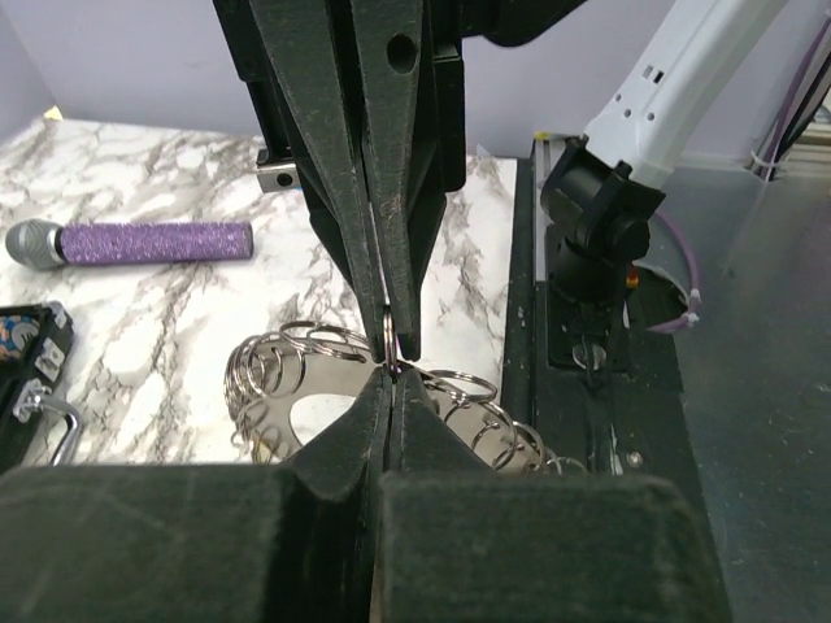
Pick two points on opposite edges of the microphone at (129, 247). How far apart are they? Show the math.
True size: about 4.1 cm
Opposite edges: (129, 223), (129, 264)
Size in pixels = 264 - 223 = 41 px
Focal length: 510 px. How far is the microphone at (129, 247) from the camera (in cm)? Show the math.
Distance = focal length * true size / size in pixels = 510 * 4.1 / 41 = 51.0 cm
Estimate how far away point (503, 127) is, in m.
0.72
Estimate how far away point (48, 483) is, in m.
0.03
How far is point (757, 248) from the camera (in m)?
0.56
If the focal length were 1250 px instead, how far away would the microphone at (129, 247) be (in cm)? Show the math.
Distance = focal length * true size / size in pixels = 1250 * 4.1 / 41 = 125.0 cm
